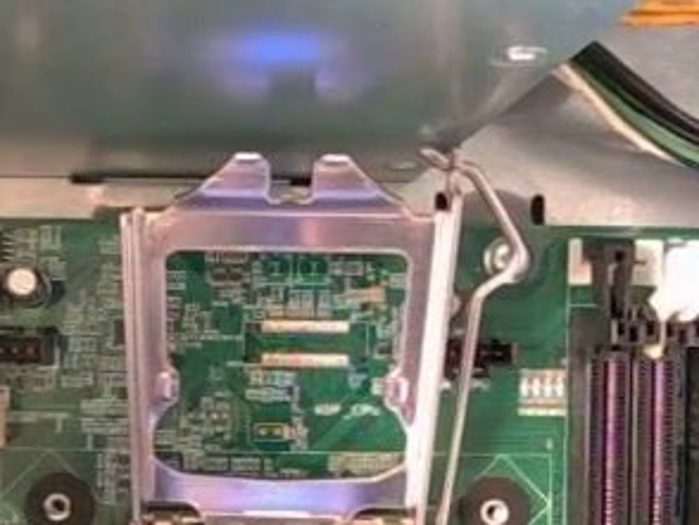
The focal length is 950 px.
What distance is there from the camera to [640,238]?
0.558ft

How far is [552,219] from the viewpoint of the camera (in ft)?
0.60

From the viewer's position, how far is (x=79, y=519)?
0.15 metres

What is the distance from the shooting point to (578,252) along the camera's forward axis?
17.0 centimetres

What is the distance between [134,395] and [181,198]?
0.03 meters

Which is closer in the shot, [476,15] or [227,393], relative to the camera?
[476,15]

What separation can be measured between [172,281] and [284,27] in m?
0.08

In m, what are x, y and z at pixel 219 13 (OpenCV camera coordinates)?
(-0.012, -0.022, 0.086)

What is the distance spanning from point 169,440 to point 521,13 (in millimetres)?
98

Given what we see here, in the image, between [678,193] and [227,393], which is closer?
[227,393]

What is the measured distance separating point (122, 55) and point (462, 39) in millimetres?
34

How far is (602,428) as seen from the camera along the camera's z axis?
165 mm

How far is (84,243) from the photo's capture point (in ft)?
0.52

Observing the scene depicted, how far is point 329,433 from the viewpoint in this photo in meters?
0.16

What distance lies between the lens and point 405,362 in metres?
0.15

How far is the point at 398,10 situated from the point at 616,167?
0.349 feet

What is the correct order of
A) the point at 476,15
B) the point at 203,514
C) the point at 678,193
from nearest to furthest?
the point at 476,15 < the point at 203,514 < the point at 678,193

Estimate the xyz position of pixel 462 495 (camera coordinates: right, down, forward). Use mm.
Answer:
(19, 40, 165)

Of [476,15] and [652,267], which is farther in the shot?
[652,267]

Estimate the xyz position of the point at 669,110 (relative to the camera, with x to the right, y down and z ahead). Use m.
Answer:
(0.051, -0.024, 0.166)

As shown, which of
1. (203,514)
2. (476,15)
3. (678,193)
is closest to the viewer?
(476,15)

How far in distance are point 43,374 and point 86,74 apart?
0.07 m

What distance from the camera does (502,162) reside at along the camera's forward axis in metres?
0.18
